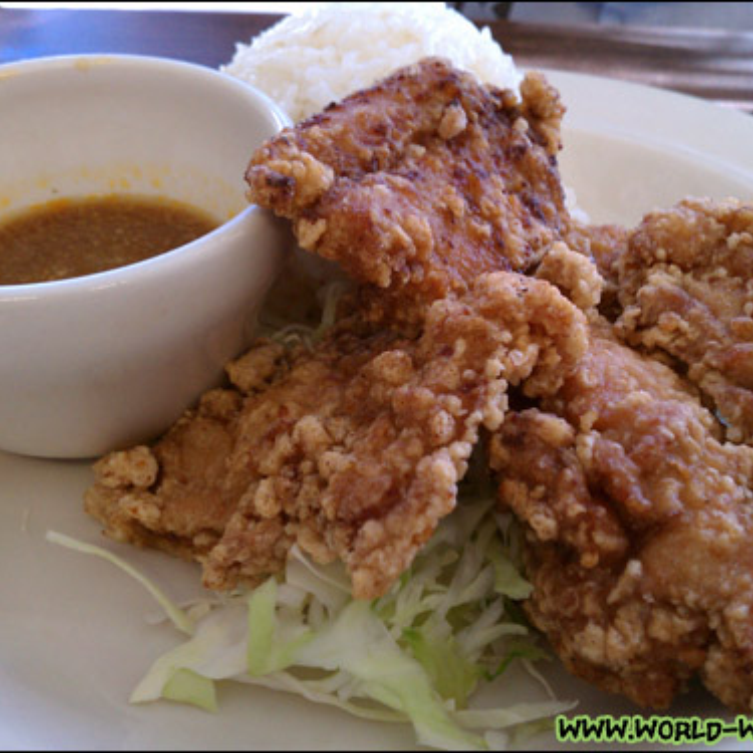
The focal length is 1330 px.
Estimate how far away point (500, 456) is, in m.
0.223
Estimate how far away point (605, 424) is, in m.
0.223
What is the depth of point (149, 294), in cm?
23.6
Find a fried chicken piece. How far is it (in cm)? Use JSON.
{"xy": [332, 444], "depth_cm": 22.9}
